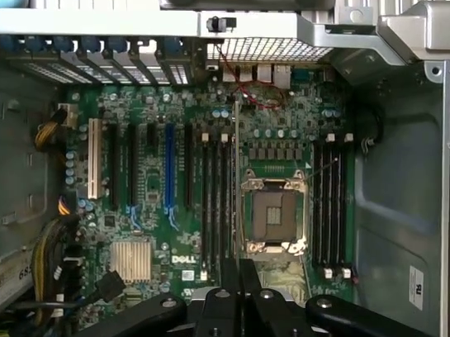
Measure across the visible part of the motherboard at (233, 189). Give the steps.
True size ~ 30.7 cm
Endpoints: (76, 206), (351, 178)
Size in the image = sqrt((351 - 76)**2 + (206 - 178)**2) = 276 px
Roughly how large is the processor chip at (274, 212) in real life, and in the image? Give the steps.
True size ~ 5.6 cm
Endpoints: (274, 192), (274, 241)
Size in the image = 241 - 192 = 49 px
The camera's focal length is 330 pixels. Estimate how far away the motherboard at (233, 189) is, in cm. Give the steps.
Distance = focal length * true size / size in the image = 330 * 30.7 / 276 = 36.7 cm
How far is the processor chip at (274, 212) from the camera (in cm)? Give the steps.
Distance = focal length * true size / size in the image = 330 * 5.6 / 49 = 37.7 cm
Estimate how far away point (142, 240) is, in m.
0.360
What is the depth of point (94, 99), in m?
0.360
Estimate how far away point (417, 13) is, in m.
0.224
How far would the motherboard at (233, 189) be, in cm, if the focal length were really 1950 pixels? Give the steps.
Distance = focal length * true size / size in the image = 1950 * 30.7 / 276 = 216.9 cm
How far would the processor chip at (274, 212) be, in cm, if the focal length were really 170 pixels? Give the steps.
Distance = focal length * true size / size in the image = 170 * 5.6 / 49 = 19.4 cm
